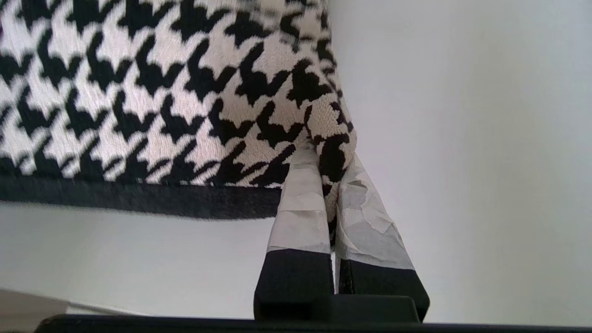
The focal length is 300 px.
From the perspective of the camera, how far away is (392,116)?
22.0cm

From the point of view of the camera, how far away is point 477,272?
0.572ft

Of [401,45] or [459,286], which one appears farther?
[401,45]

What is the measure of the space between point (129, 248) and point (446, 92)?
0.820ft

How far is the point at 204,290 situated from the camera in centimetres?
18.4

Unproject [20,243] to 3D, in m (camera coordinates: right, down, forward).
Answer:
(-0.190, 0.052, 0.202)

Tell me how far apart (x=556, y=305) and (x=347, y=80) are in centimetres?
19.1

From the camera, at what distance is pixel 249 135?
0.179 meters

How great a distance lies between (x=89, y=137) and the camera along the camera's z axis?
189 millimetres

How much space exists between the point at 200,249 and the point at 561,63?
0.957ft

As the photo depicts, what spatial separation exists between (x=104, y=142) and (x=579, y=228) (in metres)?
0.298

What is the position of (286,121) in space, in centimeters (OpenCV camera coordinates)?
(-0.7, -2.6, 17.0)

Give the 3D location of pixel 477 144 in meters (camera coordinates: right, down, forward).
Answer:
(0.123, -0.016, 0.205)

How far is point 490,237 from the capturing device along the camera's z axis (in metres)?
0.181

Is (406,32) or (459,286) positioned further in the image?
(406,32)

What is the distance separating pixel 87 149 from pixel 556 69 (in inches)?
13.17

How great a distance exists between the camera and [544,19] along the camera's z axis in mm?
234

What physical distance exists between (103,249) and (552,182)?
0.971 ft

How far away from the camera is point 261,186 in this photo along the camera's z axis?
0.181 m

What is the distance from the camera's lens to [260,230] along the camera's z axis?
195 mm
